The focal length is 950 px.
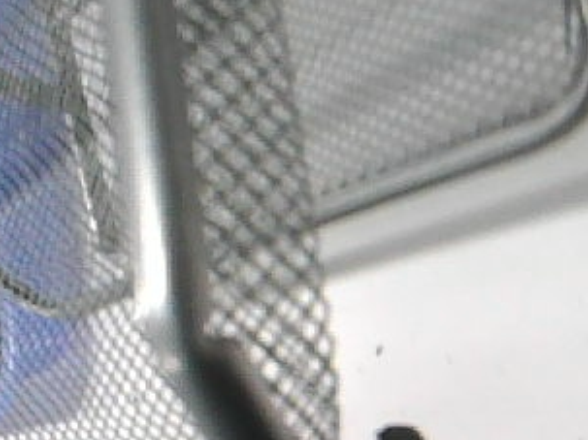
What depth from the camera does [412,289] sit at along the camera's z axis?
0.23 m

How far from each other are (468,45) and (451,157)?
0.207 ft

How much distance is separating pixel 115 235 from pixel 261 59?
11.1cm

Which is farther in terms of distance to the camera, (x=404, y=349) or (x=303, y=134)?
(x=303, y=134)

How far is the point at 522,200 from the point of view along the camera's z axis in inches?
7.87

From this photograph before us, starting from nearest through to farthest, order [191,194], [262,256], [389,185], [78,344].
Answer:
[191,194], [262,256], [389,185], [78,344]

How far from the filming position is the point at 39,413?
228mm

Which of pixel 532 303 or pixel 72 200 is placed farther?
pixel 72 200

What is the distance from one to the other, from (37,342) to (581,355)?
12.9 cm

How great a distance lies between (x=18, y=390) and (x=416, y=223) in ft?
0.35

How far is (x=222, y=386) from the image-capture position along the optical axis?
0.218 feet

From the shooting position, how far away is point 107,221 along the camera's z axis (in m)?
0.23

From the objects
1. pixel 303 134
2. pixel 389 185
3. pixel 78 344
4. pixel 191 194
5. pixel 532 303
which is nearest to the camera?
pixel 191 194

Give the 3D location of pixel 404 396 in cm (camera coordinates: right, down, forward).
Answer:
(2.7, 4.2, 22.8)

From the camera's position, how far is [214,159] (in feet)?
0.33

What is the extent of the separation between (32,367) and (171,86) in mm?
184

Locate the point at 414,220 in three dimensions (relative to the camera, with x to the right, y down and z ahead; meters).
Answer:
(0.028, 0.000, 0.225)

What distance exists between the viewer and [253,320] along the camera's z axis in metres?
0.11

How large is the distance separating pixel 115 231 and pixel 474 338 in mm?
86

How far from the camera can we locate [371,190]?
0.558 ft

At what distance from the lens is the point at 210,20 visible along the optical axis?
0.10 m

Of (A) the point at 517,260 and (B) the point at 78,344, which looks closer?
(A) the point at 517,260

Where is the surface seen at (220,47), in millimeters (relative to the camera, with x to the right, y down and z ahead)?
(-8, -19, 106)
